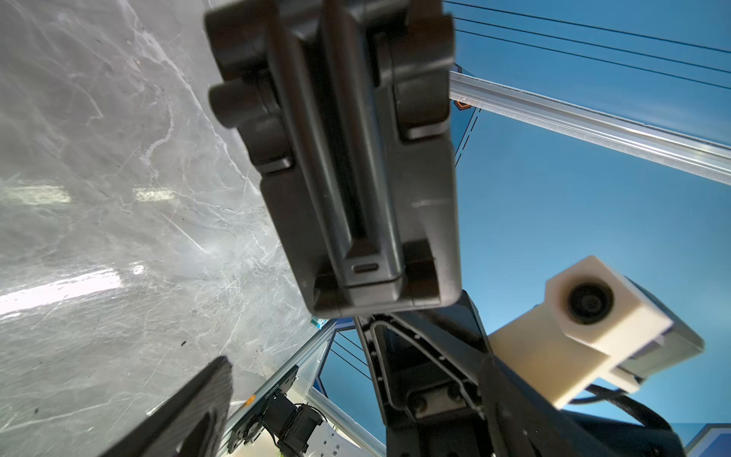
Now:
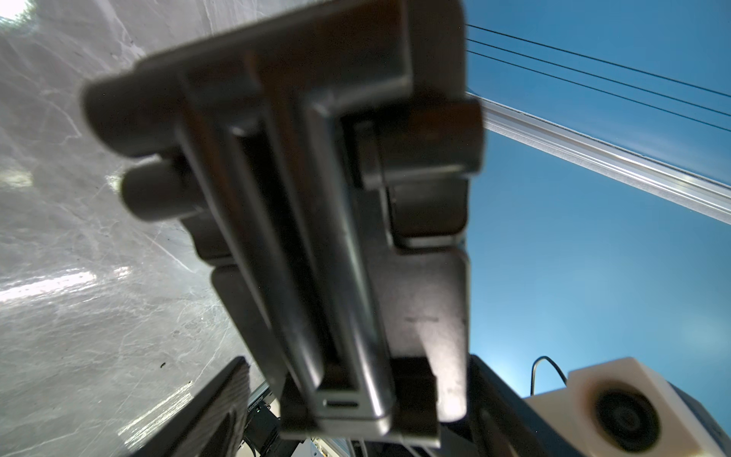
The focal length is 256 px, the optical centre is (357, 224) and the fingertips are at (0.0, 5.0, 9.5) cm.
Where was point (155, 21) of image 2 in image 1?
[162, 8]
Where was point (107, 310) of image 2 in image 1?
[131, 285]
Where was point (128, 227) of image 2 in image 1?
[146, 205]
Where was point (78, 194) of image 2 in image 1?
[102, 172]
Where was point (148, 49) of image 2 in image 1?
[156, 35]
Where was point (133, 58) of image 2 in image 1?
[145, 44]
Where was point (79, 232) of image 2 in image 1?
[104, 208]
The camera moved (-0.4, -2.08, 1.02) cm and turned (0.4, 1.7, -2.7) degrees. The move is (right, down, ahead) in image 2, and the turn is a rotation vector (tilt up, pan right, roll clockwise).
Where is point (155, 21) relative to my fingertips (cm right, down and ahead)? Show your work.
Same point in image 1: (162, 8)
Lens distortion: small, but non-square pixels can throw off triangulation
Depth ≈ 13.9 cm
Right of the camera ≈ -11.0 cm
Down from the camera ≈ -10.4 cm
Offset = (right, down, depth) - fingertips = (-11.0, -10.4, 13.9) - (0.0, 5.0, 9.5) = (-11.0, -15.4, 4.4) cm
Between the fingers? no
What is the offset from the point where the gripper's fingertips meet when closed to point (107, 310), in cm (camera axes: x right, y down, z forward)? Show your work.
Same point in image 1: (131, 285)
Lens distortion: small
Corrected for the turn = (131, 285) rotated by (-0.4, -1.7, 2.7) degrees = (114, 277)
Shift in y = 277 - 310 = -33 px
Pixels from centre = 277 - 224 = 53 px
Depth = (focal length × move down - pixels from centre × move ahead) / shift = (256 × (-2.08) - 53 × 1.02) / (-33) = (-532.48 - 54.06) / (-33) = -586.54 / (-33) = 17.8 cm
Right of the camera ≈ -17.4 cm
Down from the camera ≈ 5.6 cm
Offset = (right, down, depth) - fingertips = (-17.4, 5.6, 17.8) - (0.0, 5.0, 9.5) = (-17.4, 0.6, 8.3) cm
Between the fingers? no
